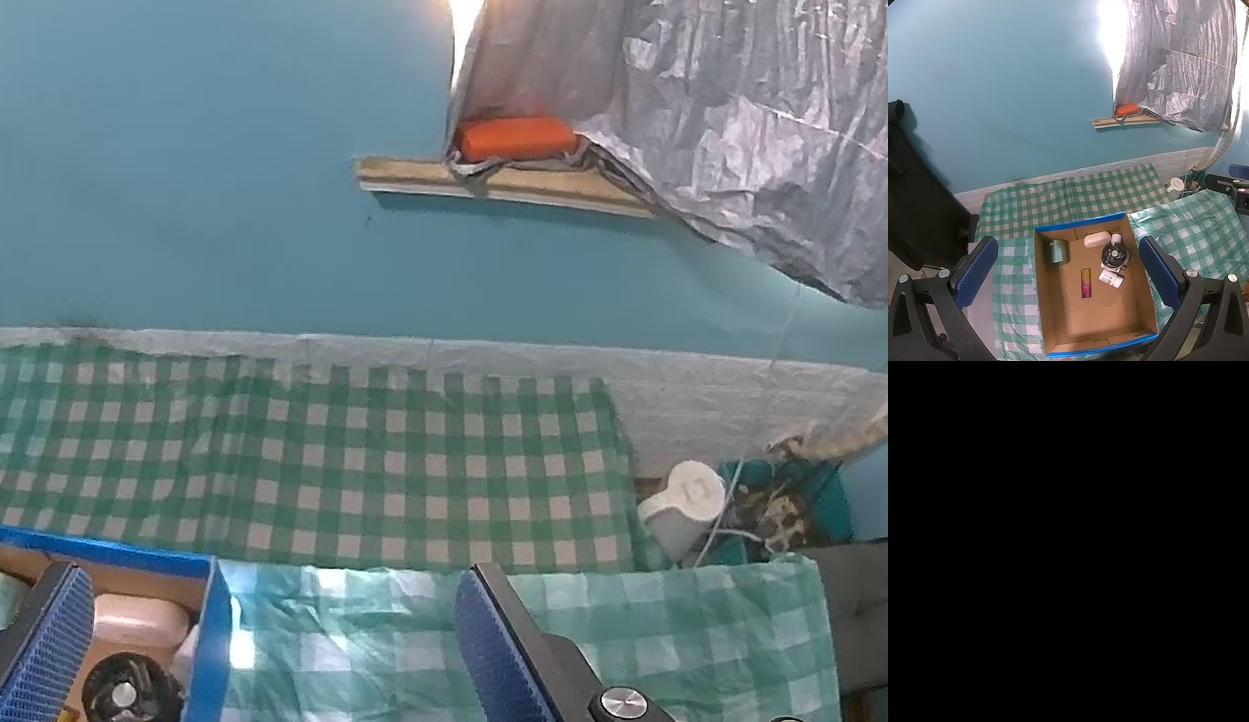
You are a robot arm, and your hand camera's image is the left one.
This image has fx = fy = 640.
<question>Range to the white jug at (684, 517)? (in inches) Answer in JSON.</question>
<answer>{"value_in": 41.5}</answer>
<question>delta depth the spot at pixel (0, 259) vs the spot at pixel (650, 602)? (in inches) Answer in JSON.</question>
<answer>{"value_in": 14.0}</answer>
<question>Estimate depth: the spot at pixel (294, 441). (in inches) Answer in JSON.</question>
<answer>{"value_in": 35.7}</answer>
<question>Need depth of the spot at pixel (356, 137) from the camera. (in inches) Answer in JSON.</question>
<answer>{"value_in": 28.9}</answer>
